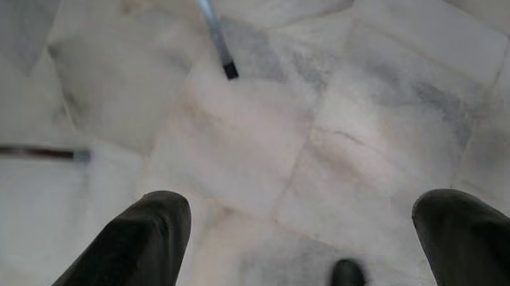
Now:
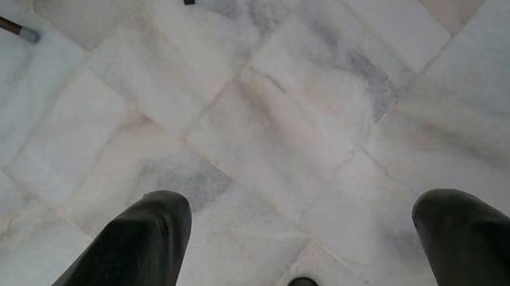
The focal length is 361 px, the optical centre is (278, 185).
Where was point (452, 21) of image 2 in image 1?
[505, 23]
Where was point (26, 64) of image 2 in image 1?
[85, 187]
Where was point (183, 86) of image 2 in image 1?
[255, 165]
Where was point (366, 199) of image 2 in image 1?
hidden
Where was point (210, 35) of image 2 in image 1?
[266, 105]
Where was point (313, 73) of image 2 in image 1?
[384, 116]
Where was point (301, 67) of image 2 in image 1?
[370, 113]
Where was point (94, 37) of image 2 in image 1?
[146, 139]
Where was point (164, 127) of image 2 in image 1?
[250, 214]
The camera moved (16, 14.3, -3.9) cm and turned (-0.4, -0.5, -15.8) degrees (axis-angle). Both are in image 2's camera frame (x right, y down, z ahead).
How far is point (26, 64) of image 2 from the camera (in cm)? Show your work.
Match in image 1: (85, 187)
Lens distortion: small
With the camera's turn undone = (85, 187) rotated by (0.4, 0.5, 15.8) degrees = (96, 133)
Shift in x = 96 - 26 = 70 px
Pixels from centre = 96 - 278 = -182 px
Depth = (focal length * move right - pixels from centre * move ahead) / shift = (361 * 16 - (-182) * (-3.9)) / 70 = (5776 - 709.8) / 70 = 5066.2 / 70 = 72.4 cm
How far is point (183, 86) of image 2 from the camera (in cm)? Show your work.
Match in image 1: (255, 165)
Lens distortion: small
With the camera's turn undone = (255, 165) rotated by (0.4, 0.5, 15.8) degrees = (265, 157)
Shift in x = 265 - 183 = 82 px
Pixels from centre = 265 - 278 = -13 px
Depth = (focal length * move right - pixels from centre * move ahead) / shift = (361 * 16 - (-13) * (-3.9)) / 82 = (5776 - 50.7) / 82 = 5725.3 / 82 = 69.8 cm
